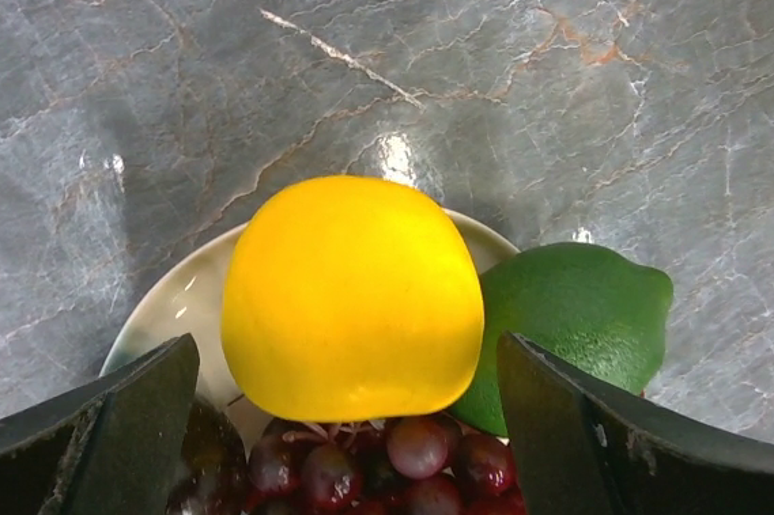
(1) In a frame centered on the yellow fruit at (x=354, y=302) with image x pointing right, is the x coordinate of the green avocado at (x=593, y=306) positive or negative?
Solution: Positive.
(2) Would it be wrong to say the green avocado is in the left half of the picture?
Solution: Yes.
